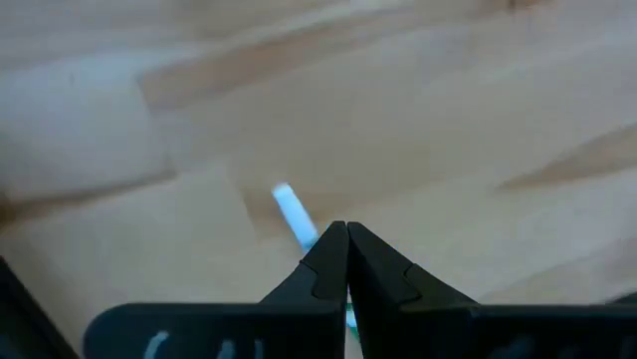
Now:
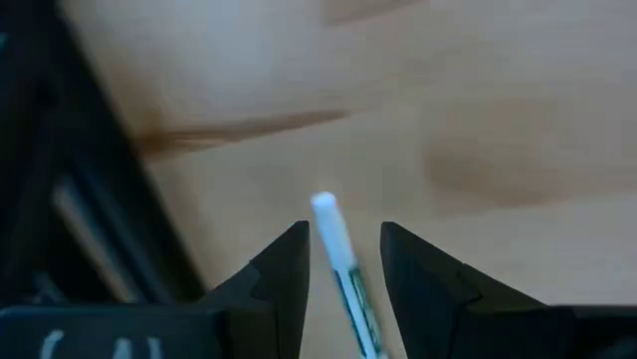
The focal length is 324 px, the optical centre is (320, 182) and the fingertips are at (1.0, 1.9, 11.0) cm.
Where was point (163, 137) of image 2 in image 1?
[11, 208]
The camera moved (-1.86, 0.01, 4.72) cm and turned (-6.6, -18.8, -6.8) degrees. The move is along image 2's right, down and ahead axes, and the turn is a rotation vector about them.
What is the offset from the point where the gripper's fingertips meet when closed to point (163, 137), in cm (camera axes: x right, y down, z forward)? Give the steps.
Match in image 1: (11, 208)
Lens distortion: small
With the camera's turn undone = (11, 208) rotated by (6.6, 18.8, 6.8) degrees = (171, 145)
Parallax in x = 171 - 163 = 8 px, too small to triangulate
Depth ≈ 12.7 cm
Right of the camera = (x - centre x) · depth / focal length = (163 - 320) · 12.7 / 324 = -6.2 cm
Down from the camera = (y - centre y) · depth / focal length = (137 - 182) · 12.7 / 324 = -1.8 cm
From the fingertips = (right, down, depth) - fingertips = (-6.2, -1.8, 12.7) - (1.0, 1.9, 11.0) = (-7.2, -3.7, 1.7) cm
Between the fingers? no
